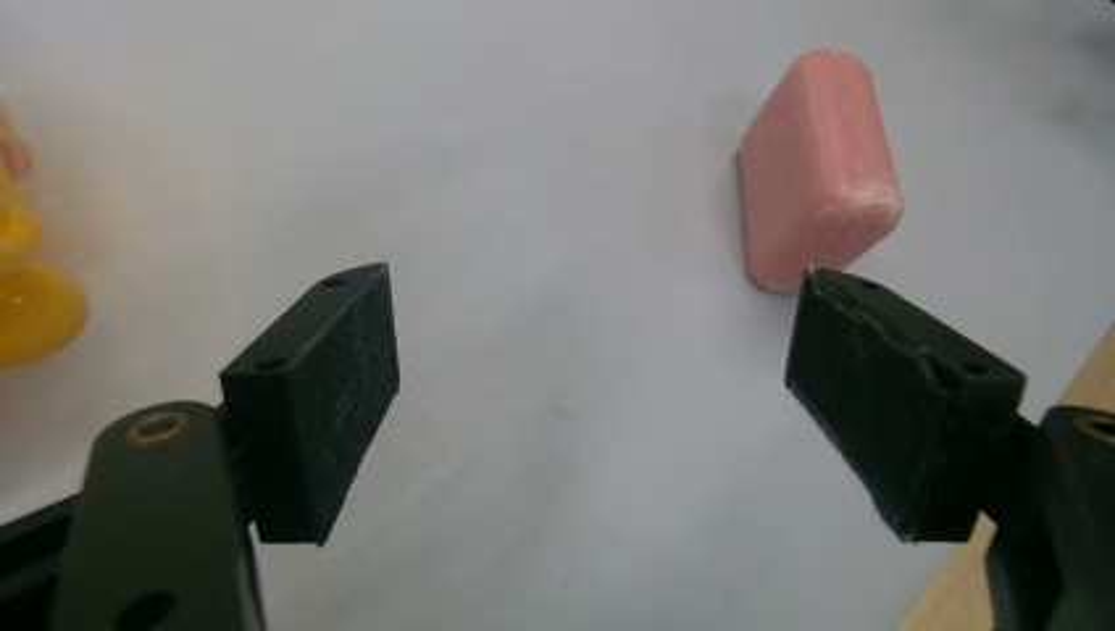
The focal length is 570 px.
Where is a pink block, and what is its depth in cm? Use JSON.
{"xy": [819, 164], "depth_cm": 18.2}
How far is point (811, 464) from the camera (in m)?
0.189
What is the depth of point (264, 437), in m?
0.073
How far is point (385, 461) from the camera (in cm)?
16.2
